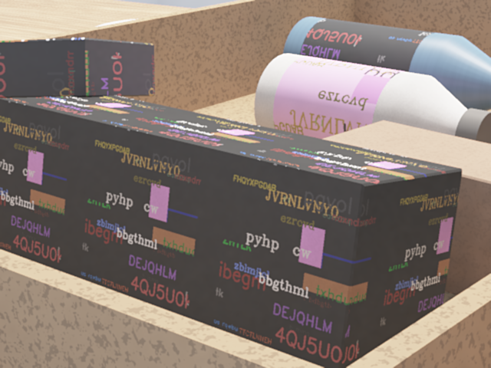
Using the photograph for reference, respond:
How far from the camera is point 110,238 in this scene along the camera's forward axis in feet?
1.47

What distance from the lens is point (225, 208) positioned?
40.7cm

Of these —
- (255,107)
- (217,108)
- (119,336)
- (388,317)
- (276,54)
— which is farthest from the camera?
(276,54)

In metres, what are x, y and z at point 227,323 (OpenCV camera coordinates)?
(-0.007, 0.053, 0.411)

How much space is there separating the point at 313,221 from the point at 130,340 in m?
0.11

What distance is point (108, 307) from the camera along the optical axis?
0.29 meters

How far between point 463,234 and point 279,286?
10.9 cm

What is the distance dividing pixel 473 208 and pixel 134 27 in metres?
0.34

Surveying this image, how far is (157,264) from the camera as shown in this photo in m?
0.43

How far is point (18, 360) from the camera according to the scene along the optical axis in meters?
0.33

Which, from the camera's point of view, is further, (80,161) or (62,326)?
(80,161)

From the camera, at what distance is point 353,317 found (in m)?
0.38

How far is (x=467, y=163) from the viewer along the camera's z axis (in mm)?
473

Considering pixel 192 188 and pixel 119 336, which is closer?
pixel 119 336

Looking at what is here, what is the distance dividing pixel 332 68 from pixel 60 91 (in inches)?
7.64

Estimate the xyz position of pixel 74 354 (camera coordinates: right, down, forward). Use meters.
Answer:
(-0.048, 0.048, 0.307)

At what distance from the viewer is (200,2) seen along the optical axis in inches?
179.33
